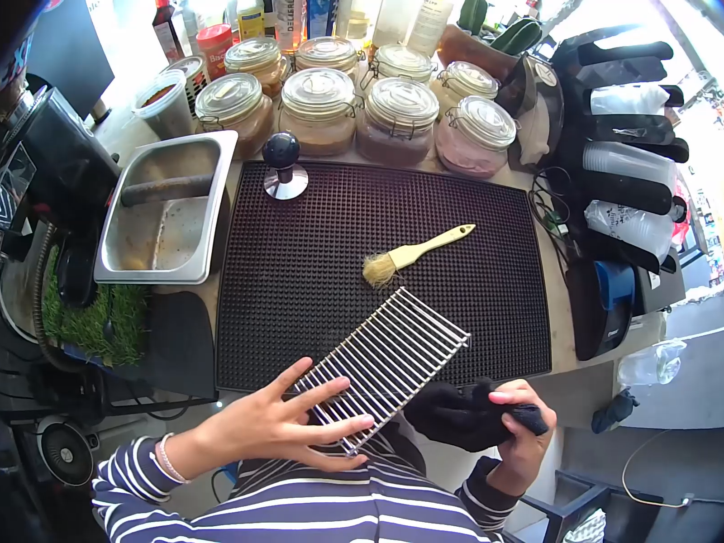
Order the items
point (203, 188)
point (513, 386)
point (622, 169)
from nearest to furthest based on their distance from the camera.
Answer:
point (513, 386) → point (203, 188) → point (622, 169)

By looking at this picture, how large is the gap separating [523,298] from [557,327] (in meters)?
0.089

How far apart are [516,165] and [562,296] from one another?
0.244m

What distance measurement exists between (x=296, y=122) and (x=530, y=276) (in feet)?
1.296

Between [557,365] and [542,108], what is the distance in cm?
43.3

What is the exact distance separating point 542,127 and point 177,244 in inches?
23.64

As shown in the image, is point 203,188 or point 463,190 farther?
point 463,190

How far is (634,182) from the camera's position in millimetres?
358

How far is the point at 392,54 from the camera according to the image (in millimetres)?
335

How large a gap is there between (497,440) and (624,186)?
22.40 inches

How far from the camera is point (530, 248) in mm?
372

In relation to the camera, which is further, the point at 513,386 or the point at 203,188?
the point at 203,188

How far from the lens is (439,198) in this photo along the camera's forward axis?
37.4 cm

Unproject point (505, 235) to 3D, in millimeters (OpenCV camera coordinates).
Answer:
(211, -54, 371)

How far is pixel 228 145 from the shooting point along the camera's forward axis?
0.807ft

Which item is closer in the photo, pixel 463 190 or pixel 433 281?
pixel 433 281

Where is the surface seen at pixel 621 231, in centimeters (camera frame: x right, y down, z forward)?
(36.5, -6.0, 26.1)

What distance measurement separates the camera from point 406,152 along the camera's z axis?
0.354m

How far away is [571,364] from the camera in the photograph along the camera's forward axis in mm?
332

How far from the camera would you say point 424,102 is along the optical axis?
309mm

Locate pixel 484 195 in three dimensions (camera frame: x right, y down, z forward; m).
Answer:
(0.187, -0.117, 0.386)

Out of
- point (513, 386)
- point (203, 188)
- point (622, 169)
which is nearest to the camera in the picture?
point (513, 386)

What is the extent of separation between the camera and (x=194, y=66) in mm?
302
